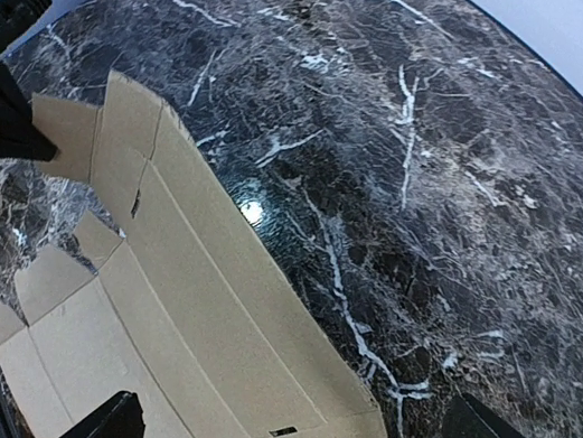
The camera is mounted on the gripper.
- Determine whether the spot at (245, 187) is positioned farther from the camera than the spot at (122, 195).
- Yes
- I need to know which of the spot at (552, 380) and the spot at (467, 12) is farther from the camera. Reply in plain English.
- Between the spot at (552, 380) and the spot at (467, 12), the object deeper in the scene is the spot at (467, 12).
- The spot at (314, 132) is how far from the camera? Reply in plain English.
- The camera sees the spot at (314, 132) at a depth of 35.5 cm.
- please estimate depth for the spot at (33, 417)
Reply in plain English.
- The camera is separated from the spot at (33, 417) by 27.0 cm.
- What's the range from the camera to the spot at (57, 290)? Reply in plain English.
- From where the picture was taken, the spot at (57, 290) is about 31.7 cm away.
